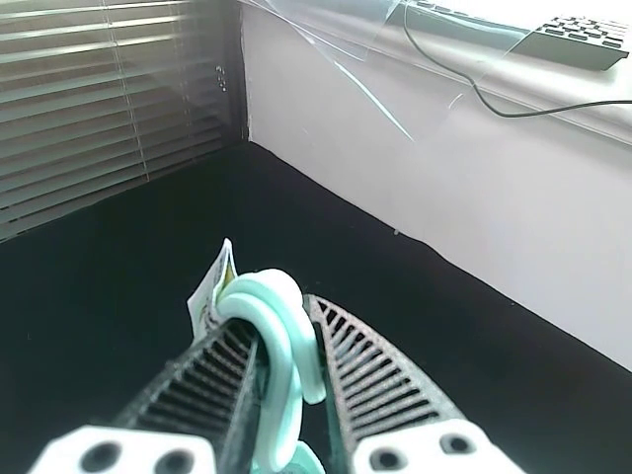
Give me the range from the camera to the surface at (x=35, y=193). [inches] Approx. 23.6 inches.
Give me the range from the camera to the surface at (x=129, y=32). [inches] Approx. 22.5 inches.
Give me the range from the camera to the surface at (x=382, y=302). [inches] Approx. 21.9 inches.
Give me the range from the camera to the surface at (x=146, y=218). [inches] Approx. 26.1 inches.
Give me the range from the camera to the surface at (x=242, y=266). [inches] Approx. 23.4 inches.
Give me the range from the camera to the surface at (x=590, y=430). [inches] Approx. 17.3 inches.
